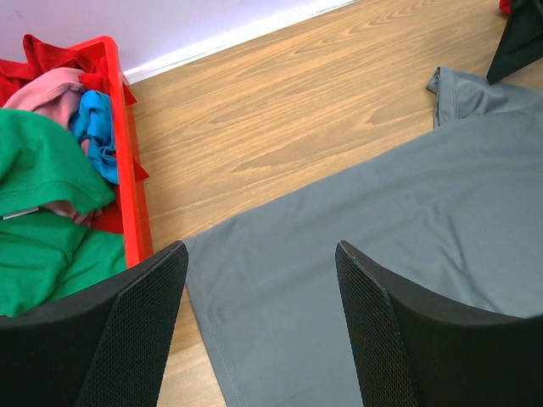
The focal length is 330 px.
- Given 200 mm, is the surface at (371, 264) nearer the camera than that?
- yep
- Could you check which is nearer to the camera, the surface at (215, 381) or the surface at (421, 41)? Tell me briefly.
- I'd say the surface at (215, 381).
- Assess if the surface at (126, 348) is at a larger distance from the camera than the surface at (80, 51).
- nope
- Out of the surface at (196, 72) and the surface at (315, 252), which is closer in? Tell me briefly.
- Should be the surface at (315, 252).
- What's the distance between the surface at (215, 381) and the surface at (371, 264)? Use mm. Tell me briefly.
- They're about 284 mm apart.
